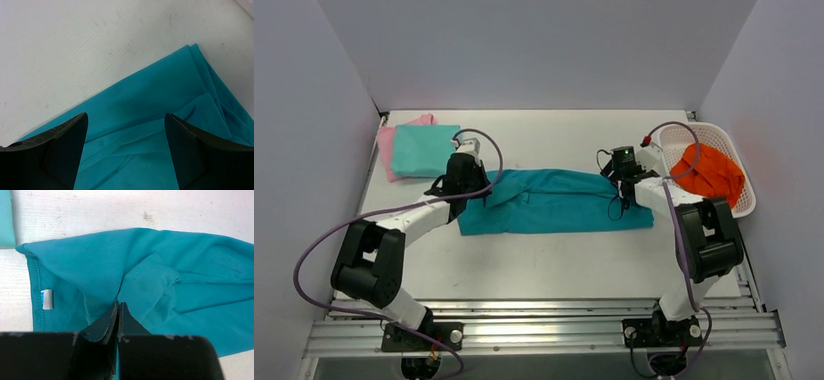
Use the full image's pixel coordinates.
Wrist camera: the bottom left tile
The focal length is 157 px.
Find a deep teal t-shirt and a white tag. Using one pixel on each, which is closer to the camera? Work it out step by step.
Deep teal t-shirt: at (166, 265), depth ≈ 24.7 cm
White tag: at (47, 299), depth ≈ 19.9 cm
Compare the depths: 19.9 < 24.7
Closer to the camera: white tag
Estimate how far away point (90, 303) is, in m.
0.203
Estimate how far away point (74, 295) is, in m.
0.213
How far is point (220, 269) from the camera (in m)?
0.281
